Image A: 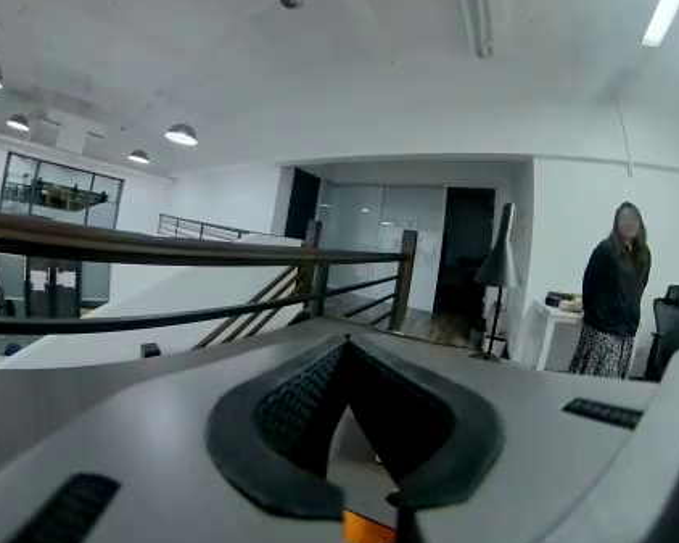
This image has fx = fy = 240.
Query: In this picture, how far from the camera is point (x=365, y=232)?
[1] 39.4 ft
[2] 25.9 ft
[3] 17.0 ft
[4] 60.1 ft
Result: [3]
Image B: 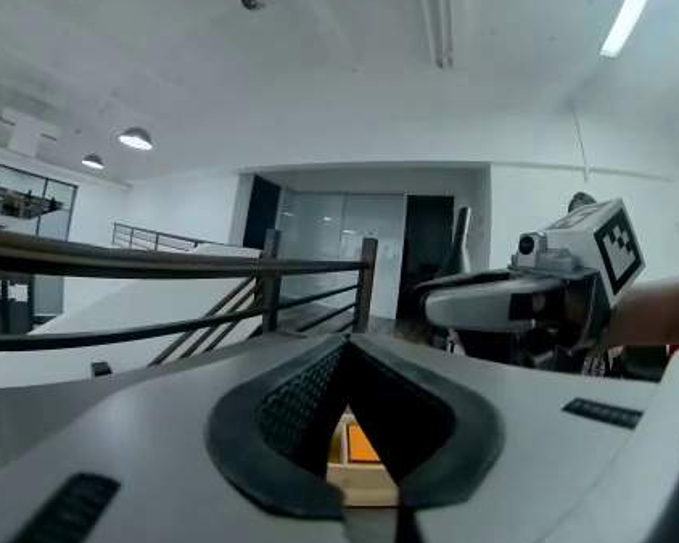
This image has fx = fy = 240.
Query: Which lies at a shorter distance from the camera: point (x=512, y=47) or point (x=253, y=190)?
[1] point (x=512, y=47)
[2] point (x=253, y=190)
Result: [1]
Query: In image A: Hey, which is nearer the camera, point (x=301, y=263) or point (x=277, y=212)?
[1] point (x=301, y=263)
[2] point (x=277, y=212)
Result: [1]
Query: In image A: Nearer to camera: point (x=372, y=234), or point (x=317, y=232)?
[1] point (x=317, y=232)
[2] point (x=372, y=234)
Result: [1]
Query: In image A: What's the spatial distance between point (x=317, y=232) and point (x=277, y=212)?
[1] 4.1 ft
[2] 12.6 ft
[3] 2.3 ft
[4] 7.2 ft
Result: [1]
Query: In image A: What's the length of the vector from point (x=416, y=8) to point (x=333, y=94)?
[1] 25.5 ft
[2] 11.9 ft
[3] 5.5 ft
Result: [3]
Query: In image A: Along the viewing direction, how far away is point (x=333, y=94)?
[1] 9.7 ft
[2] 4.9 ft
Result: [1]
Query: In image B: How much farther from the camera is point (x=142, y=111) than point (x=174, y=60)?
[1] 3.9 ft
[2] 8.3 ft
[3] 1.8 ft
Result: [1]
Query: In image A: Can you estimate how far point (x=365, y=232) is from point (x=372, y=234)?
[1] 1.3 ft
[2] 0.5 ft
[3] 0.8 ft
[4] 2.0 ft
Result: [2]
